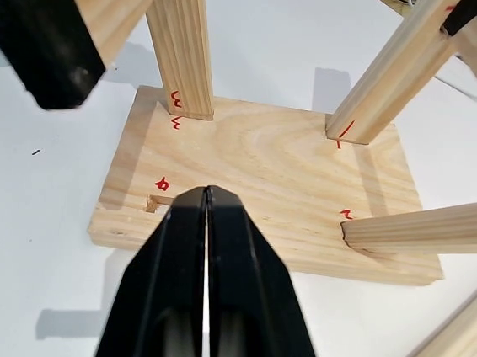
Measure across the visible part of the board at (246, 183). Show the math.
True span ≈ 23.1 cm
Opposite edges: (111, 164), (421, 208)
Span in the image = √((421 - 111)² + (208 - 164)²) = 313 px
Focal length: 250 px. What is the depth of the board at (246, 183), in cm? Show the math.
Distance = focal length · true span / span in the image = 250 · 23.1 / 313 = 18.5 cm
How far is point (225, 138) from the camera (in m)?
0.203
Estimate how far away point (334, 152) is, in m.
0.205
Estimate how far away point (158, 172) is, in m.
0.185
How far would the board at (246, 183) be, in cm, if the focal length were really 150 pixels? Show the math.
Distance = focal length · true span / span in the image = 150 · 23.1 / 313 = 11.1 cm
